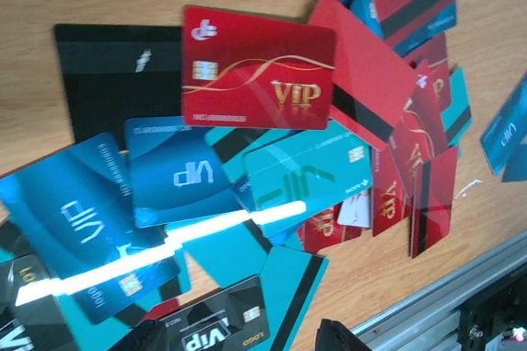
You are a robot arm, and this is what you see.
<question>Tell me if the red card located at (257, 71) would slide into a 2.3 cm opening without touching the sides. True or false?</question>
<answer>false</answer>
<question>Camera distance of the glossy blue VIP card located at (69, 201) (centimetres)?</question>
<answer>16.4</answer>
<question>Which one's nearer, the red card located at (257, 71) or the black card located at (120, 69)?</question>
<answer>black card</answer>
